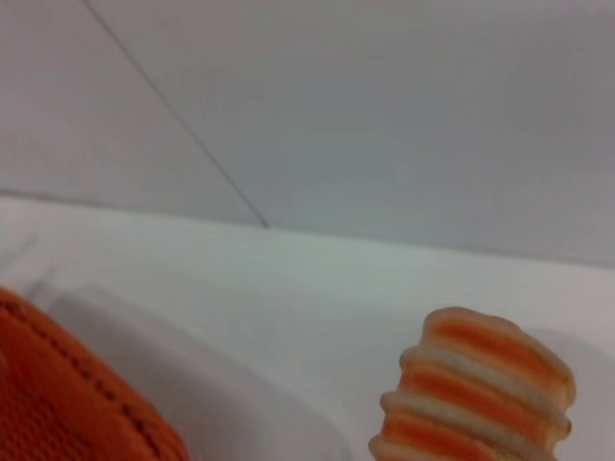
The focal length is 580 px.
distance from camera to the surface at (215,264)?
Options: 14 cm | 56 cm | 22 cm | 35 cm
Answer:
35 cm
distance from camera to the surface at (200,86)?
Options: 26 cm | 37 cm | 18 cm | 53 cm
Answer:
26 cm
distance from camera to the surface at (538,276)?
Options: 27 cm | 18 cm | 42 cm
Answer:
27 cm
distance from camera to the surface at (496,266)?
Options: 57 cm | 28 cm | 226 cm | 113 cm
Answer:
28 cm
